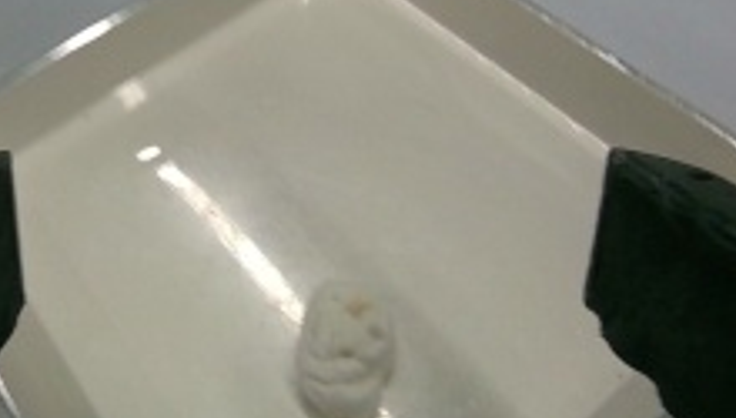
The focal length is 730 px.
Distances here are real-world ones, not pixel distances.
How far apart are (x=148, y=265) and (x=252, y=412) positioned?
41 mm

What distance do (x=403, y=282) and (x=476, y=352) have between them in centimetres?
2.1

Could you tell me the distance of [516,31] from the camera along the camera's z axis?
0.616 ft

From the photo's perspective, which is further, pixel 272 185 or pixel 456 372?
pixel 272 185

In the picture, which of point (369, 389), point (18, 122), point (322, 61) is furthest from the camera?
point (322, 61)

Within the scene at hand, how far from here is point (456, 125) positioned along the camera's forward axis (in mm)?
186

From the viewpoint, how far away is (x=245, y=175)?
6.97 inches

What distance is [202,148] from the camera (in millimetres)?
180

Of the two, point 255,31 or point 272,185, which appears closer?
point 272,185

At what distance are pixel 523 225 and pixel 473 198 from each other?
0.040 feet

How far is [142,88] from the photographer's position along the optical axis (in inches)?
7.49

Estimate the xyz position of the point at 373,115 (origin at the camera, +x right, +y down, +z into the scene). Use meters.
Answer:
(0.001, -0.024, 0.187)

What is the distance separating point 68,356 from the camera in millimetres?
152

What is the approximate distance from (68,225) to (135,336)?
35mm

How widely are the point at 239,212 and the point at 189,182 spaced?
1.6 cm

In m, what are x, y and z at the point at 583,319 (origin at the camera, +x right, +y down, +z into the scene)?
(0.043, 0.022, 0.161)

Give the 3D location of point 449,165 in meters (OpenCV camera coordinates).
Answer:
(0.019, -0.011, 0.180)

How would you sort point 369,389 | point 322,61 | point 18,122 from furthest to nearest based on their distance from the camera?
point 322,61 > point 18,122 > point 369,389

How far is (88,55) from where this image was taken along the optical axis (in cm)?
18.0

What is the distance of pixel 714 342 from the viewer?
0.277 ft

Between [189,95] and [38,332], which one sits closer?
[38,332]

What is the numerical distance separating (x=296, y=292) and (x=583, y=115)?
0.267 feet

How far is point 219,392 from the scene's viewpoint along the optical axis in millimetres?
150
